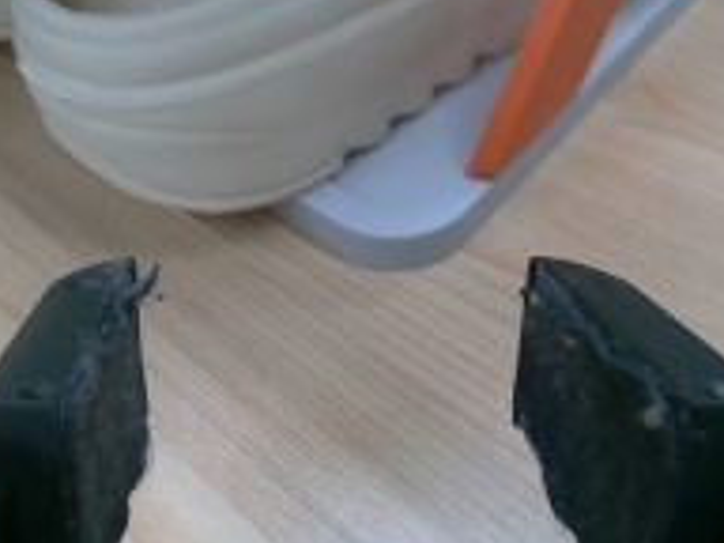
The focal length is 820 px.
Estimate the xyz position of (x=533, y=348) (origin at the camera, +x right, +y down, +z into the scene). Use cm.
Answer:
(2.0, 0.9, 10.0)

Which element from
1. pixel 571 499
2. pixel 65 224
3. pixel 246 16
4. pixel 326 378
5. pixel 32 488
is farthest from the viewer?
pixel 65 224

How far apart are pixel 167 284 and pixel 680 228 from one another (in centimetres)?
12.5

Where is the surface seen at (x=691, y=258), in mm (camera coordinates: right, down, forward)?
(75, -3, 198)

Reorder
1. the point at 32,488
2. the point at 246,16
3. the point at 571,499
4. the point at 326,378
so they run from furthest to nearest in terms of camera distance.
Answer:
the point at 326,378 → the point at 246,16 → the point at 571,499 → the point at 32,488

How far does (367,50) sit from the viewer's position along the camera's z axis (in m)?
0.184

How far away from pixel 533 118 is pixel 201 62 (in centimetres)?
8.1

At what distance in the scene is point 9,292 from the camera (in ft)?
0.678

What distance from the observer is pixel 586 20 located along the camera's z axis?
0.194m

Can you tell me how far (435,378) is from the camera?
7.24 inches

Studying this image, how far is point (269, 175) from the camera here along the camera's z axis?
189 mm

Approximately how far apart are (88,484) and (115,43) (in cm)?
11.4

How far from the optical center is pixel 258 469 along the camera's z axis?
174 mm

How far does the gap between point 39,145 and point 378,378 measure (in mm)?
130

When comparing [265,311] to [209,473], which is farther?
[265,311]

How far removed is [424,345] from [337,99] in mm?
59

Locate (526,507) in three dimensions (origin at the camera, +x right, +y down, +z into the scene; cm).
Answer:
(3.2, 4.6, 16.6)

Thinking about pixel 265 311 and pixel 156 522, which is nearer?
pixel 156 522

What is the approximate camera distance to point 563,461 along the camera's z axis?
0.094m

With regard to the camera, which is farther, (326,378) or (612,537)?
(326,378)

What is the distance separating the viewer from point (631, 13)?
23.4 centimetres

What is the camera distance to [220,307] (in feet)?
0.652

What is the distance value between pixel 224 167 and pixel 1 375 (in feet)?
0.376
